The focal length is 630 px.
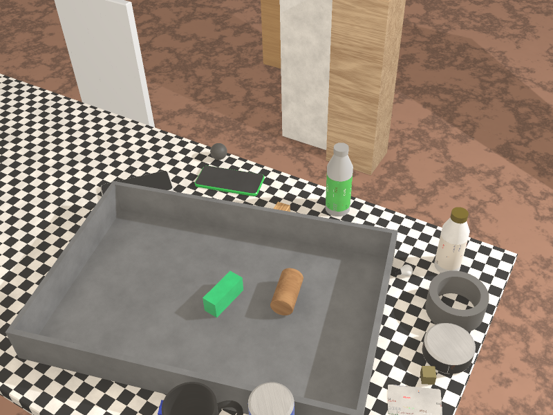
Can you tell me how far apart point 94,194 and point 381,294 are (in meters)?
0.698

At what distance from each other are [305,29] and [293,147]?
58.6 cm

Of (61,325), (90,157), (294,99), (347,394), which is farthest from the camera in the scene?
(294,99)

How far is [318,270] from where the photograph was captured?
1.231m

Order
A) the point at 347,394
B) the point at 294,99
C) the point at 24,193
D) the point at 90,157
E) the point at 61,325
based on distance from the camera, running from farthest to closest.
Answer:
the point at 294,99
the point at 90,157
the point at 24,193
the point at 61,325
the point at 347,394

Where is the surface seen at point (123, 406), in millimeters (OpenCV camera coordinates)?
(-250, 325, 1029)

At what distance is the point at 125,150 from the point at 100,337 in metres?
0.551

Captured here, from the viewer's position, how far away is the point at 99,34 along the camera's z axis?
7.889 ft

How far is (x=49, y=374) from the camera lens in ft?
3.529

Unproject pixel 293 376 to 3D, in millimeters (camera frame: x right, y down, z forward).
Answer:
(28, 284, 1059)

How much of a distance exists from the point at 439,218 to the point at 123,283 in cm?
167.5

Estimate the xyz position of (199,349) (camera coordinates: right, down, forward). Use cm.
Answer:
(-13.5, 24.9, 110.2)

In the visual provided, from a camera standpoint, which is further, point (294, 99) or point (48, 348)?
point (294, 99)

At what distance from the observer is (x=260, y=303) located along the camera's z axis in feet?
3.849

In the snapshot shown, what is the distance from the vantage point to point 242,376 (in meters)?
1.061

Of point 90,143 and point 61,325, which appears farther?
point 90,143

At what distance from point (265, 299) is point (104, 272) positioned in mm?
325

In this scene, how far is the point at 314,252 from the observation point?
126.7cm

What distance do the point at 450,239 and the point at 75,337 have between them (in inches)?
27.66

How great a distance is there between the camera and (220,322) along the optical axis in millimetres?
1144

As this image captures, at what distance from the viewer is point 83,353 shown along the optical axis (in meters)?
1.025

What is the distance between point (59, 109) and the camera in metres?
1.667

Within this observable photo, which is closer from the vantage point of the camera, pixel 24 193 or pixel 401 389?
pixel 401 389
